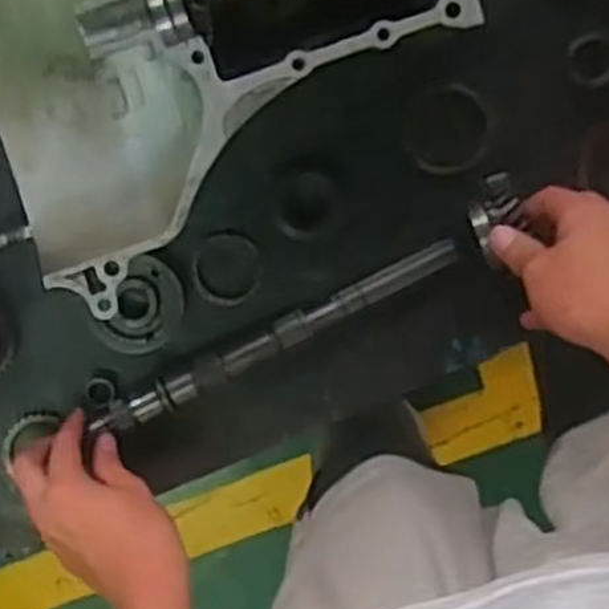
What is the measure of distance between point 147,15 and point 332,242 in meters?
0.207

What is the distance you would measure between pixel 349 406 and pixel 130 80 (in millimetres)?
282

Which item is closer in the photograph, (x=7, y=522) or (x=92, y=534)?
(x=92, y=534)

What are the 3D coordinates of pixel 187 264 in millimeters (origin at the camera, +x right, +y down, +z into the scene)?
(-83, -28, 699)

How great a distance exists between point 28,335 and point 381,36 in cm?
31.8

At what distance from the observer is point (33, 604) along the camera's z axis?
5.113ft

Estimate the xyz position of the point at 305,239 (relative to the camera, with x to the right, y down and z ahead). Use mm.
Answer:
(-1, -45, 703)

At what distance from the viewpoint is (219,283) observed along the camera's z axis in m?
0.709

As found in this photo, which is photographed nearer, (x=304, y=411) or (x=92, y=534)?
(x=92, y=534)

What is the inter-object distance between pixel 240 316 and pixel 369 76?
0.603ft

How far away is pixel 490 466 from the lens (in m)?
1.409

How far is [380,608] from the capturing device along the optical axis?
54.4 cm

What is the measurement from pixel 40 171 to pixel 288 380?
232 millimetres

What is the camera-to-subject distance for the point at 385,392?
73.8 centimetres

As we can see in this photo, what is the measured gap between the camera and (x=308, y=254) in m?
0.709

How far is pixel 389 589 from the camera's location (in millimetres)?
560

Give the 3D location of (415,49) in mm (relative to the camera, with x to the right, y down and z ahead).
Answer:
(70, -166, 682)

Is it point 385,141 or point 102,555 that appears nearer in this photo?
point 102,555

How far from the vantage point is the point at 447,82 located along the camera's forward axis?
0.695 meters

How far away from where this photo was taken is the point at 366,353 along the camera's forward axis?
0.729 metres

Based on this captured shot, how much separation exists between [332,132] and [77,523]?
1.020 feet
